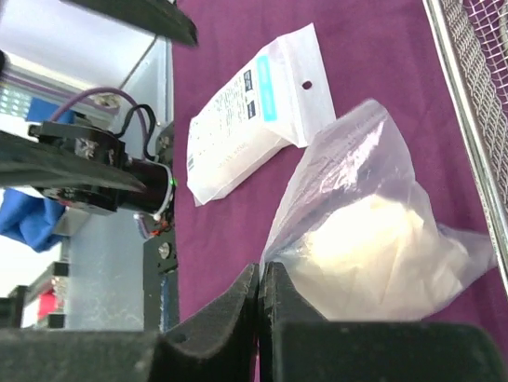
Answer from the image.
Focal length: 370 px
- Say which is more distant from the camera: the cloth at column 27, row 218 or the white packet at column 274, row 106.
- The cloth.
